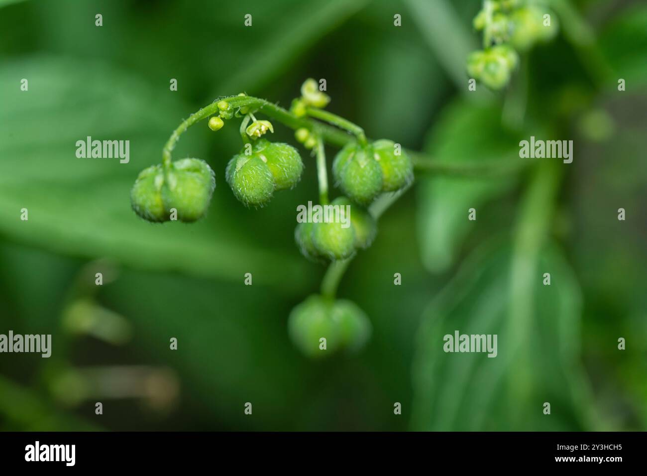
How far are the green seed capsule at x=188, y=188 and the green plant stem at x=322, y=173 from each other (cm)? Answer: 1.2 cm.
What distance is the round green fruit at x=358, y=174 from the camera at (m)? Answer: 0.098 m.
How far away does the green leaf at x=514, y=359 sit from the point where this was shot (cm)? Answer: 13.8 cm.
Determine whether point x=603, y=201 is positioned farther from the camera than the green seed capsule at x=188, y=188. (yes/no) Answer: Yes.
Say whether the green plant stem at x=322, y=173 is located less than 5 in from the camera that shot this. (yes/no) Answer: Yes.
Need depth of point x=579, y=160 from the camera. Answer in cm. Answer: 14.0 cm.
